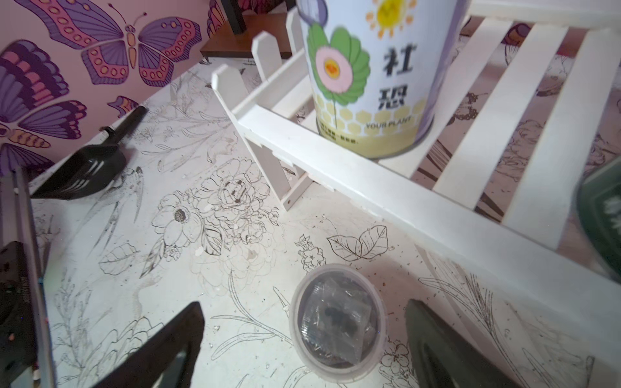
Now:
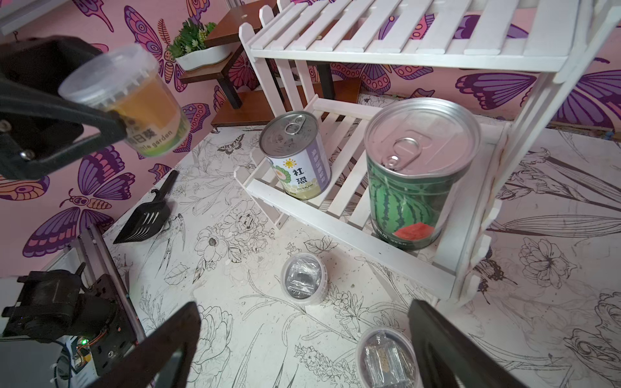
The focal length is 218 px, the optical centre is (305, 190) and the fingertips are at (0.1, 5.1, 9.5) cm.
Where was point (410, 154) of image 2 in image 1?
out of view
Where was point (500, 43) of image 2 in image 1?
out of view
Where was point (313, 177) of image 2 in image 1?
[423, 94]
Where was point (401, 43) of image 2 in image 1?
out of view
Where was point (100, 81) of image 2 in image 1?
out of view
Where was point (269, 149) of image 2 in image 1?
out of view
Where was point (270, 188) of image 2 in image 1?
[291, 127]
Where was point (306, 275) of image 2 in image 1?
[342, 316]
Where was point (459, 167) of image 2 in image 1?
out of view
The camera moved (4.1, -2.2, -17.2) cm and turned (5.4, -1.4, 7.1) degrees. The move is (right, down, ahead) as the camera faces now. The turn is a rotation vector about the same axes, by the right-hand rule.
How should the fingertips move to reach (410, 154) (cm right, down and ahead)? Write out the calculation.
Match in image 1: out of view, so can't triangulate
Estimated depth ≈ 15.3 cm
Right of the camera = (x - centre x) · depth / focal length = (410 - 305) · 15.3 / 218 = 7.4 cm
Down from the camera = (y - centre y) · depth / focal length = (154 - 190) · 15.3 / 218 = -2.5 cm
Offset = (right, down, depth) - fingertips = (7.4, -2.5, 15.3) - (0.1, 5.1, 9.5) = (7.3, -7.6, 5.8) cm
Would the fingertips close on that exact spot? no
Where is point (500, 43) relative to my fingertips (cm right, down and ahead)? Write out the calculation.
Match in image 1: out of view, so can't triangulate
Estimated depth ≈ 14.2 cm
Right of the camera ≈ 12.8 cm
Down from the camera ≈ -9.0 cm
Offset = (right, down, depth) - fingertips = (12.8, -9.0, 14.2) - (0.1, 5.1, 9.5) = (12.7, -14.1, 4.7) cm
Would the fingertips close on that exact spot? no
